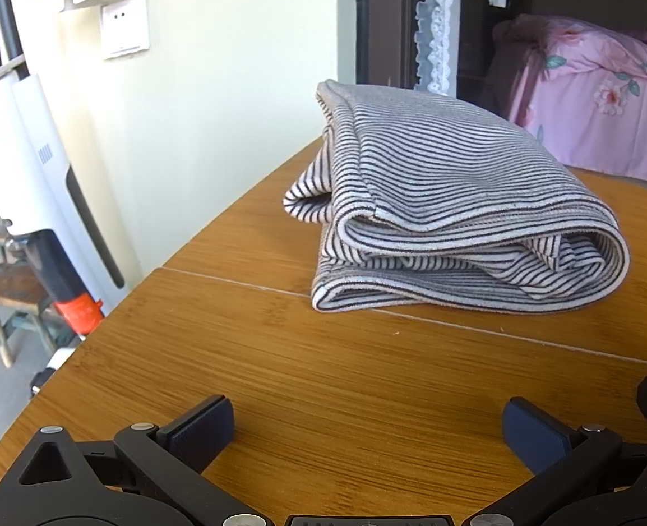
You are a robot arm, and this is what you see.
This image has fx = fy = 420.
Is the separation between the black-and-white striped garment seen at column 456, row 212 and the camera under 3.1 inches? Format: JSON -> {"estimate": false}
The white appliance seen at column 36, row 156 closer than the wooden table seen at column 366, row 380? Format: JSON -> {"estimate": false}
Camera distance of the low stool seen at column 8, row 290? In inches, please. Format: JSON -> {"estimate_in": 30.4}
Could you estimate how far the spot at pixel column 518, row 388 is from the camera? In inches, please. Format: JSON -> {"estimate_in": 6.2}
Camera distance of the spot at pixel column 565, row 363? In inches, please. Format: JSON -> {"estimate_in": 6.6}
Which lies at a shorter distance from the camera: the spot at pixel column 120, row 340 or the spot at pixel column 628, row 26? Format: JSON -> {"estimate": "spot at pixel column 120, row 340"}
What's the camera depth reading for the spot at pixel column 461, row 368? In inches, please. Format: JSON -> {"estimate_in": 6.8}
